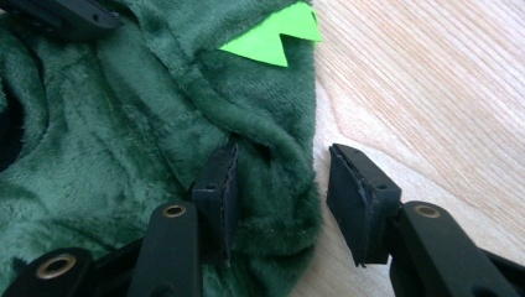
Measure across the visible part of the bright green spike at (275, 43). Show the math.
Real span ≈ 1.6 cm
Edges: (262, 22), (286, 61)
Apparent span = sqrt((286 - 262)^2 + (61 - 22)^2) = 46 px
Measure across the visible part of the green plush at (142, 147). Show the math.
Real span ≈ 10.1 cm
Edges: (22, 147), (311, 147)
Apparent span = 311 - 22 = 289 px
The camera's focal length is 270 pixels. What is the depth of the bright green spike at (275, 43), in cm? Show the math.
Distance from the camera = focal length * real span / apparent span = 270 * 1.6 / 46 = 9.4 cm
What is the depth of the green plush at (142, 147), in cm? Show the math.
Distance from the camera = focal length * real span / apparent span = 270 * 10.1 / 289 = 9.4 cm
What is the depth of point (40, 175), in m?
0.09
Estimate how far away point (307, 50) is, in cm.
9.5
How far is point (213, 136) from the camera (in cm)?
9.5
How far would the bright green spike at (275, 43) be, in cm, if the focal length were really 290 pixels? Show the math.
Distance from the camera = focal length * real span / apparent span = 290 * 1.6 / 46 = 10.1 cm
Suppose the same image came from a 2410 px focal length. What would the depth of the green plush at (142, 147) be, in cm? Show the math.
Distance from the camera = focal length * real span / apparent span = 2410 * 10.1 / 289 = 84.2 cm
